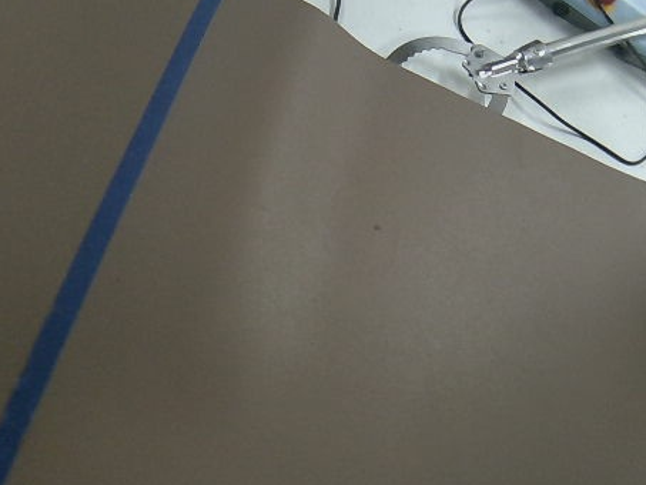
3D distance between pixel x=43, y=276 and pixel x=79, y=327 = 2.6 centimeters
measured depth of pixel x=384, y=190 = 35.5 centimeters
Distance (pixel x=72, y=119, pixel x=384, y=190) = 15.4 centimeters
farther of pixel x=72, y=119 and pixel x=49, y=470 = pixel x=72, y=119
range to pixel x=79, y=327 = 27.1 centimeters
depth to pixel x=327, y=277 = 31.9 centimeters
